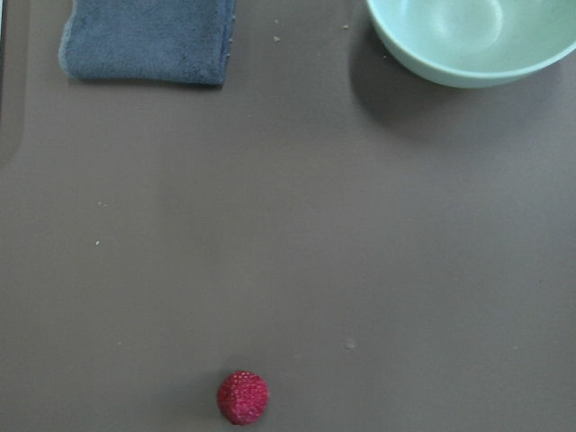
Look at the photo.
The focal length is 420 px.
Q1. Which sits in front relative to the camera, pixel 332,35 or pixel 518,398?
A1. pixel 518,398

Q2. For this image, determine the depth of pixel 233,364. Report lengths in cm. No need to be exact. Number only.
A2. 28

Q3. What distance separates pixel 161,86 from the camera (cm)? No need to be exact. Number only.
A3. 31

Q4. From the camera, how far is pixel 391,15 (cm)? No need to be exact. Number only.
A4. 28

